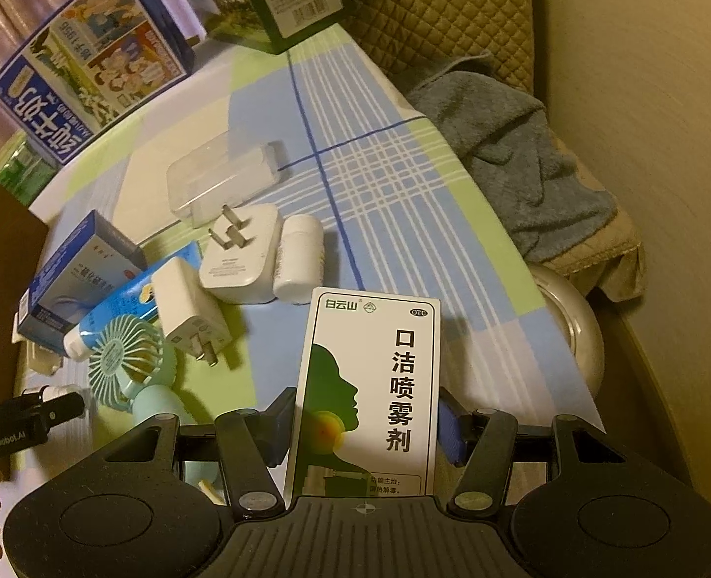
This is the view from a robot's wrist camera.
dist point (176, 88) to the spray box at (366, 394) (cm) ... 51.7
farther target (point (176, 88), point (447, 476)) ... point (176, 88)
true distance point (365, 302) to point (505, 326) (cm) ... 8.8
camera-to-spray box at (366, 394) distance (cm) ... 12.0
point (672, 297) z-depth (cm) ... 54.5
line length point (359, 259) to point (672, 297) (cm) ... 72.5
point (359, 259) z distance from camera (cm) ... 22.3
